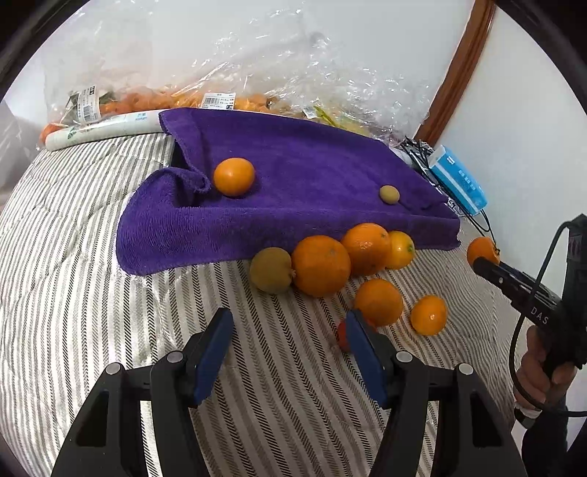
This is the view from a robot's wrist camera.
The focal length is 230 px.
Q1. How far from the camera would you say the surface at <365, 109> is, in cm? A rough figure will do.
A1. 35 cm

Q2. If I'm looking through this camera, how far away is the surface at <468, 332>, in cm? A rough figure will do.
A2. 17 cm

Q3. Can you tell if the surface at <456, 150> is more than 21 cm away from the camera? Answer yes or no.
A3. Yes

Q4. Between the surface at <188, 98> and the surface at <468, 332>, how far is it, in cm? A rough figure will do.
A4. 49 cm

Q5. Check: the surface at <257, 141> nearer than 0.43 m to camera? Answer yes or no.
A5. Yes

